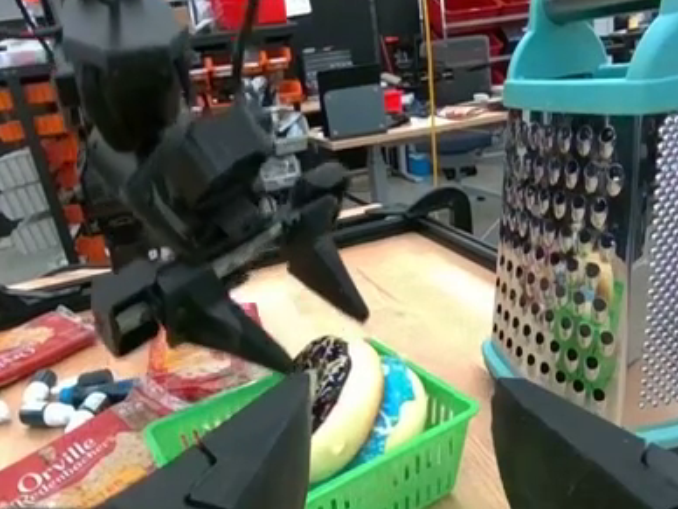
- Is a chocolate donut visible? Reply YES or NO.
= YES.
